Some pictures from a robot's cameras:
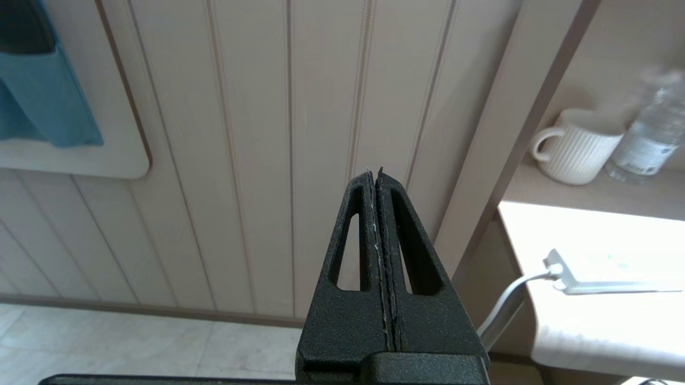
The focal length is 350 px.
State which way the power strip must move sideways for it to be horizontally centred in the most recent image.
left
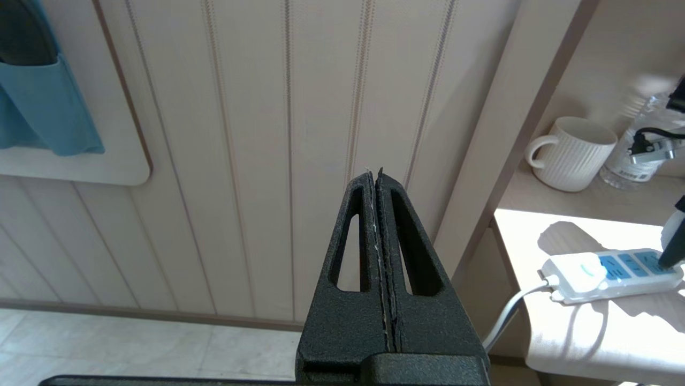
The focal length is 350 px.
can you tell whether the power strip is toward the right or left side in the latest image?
right
